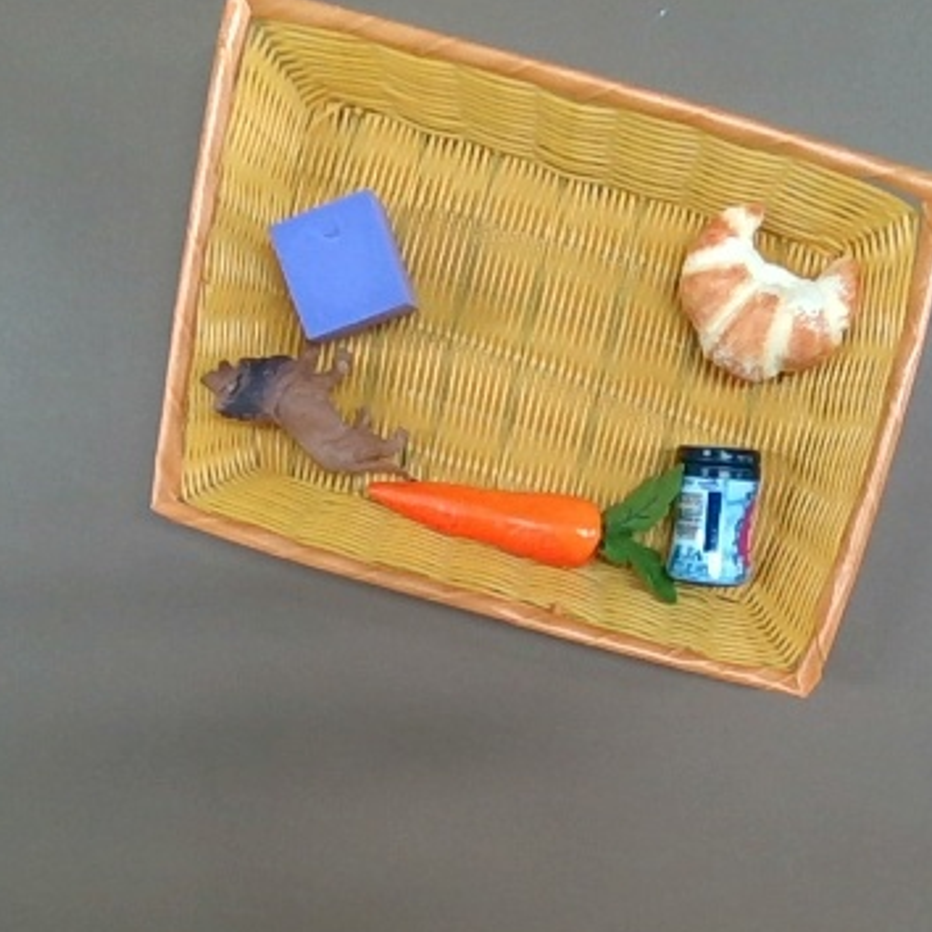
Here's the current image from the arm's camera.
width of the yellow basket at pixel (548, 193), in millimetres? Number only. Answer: 395
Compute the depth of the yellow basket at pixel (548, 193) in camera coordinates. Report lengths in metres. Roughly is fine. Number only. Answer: 0.59
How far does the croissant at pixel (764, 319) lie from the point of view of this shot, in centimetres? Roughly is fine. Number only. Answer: 56
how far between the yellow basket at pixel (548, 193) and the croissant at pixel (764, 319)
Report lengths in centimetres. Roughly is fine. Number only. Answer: 15
